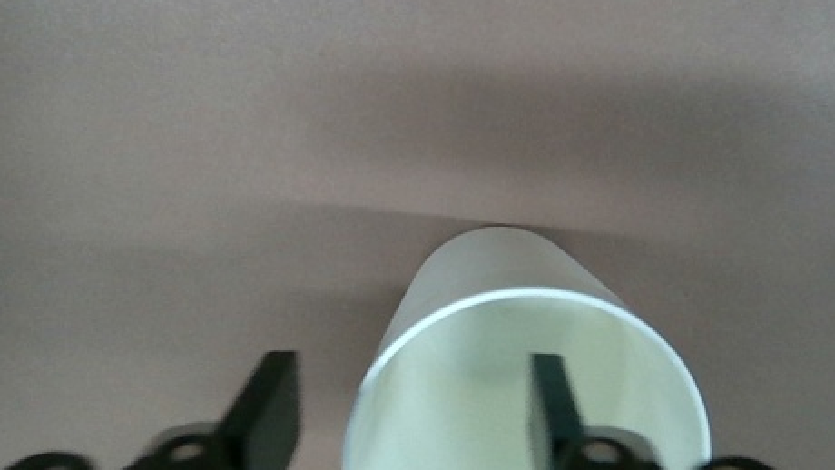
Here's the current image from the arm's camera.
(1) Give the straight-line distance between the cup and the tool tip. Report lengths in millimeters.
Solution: 34 millimetres
